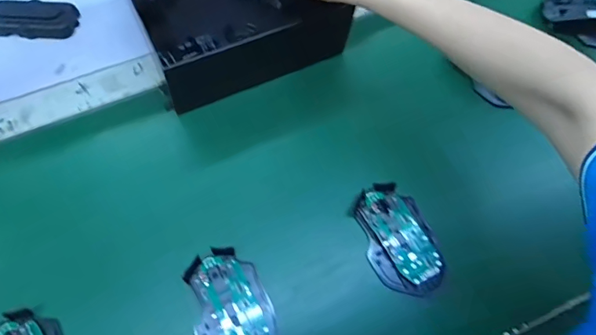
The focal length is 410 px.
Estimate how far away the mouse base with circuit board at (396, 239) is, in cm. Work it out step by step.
Edge pixels: (373, 183), (427, 294)
True size: about 12.7 cm
Size in pixels = sqrt((427 - 373)^2 + (294 - 183)^2) = 123 px
Depth = focal length * true size / size in pixels = 410 * 12.7 / 123 = 42.3 cm
